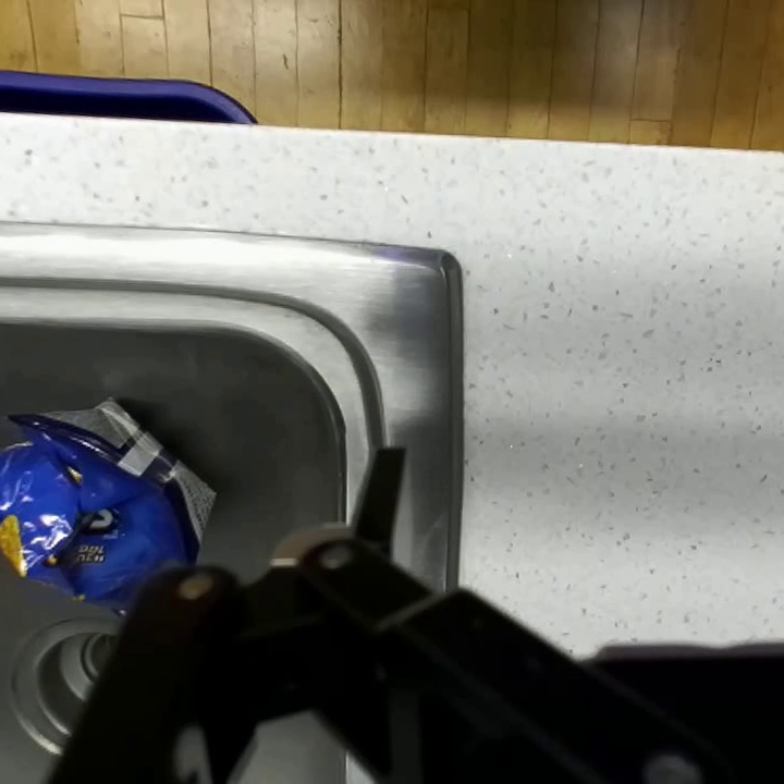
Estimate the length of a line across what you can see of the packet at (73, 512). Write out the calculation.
Actual size ~ 9.8 cm
Edge pixels: (10, 563), (159, 443)
Apparent size = sqrt((159 - 10)**2 + (563 - 443)**2) = 191 px
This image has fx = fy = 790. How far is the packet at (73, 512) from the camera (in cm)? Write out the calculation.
Depth = focal length * actual size / apparent size = 790 * 9.8 / 191 = 40.5 cm
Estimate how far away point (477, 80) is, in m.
1.127
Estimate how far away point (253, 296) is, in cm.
31.2
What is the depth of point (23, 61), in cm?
110.0
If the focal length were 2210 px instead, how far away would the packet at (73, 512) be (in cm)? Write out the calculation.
Depth = focal length * actual size / apparent size = 2210 * 9.8 / 191 = 113.4 cm
